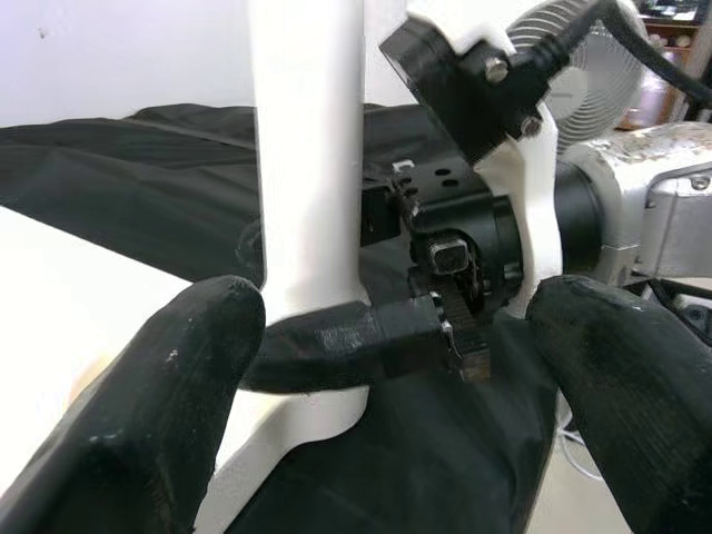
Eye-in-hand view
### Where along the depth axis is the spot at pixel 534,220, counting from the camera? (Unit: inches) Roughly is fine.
6 in

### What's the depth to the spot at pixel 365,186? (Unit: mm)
183 mm

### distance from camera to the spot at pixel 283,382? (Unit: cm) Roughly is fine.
11 cm

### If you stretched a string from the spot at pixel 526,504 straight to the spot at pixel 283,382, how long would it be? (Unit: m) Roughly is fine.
0.12 m

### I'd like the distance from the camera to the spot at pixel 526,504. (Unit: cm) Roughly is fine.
17 cm

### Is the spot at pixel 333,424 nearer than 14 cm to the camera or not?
no

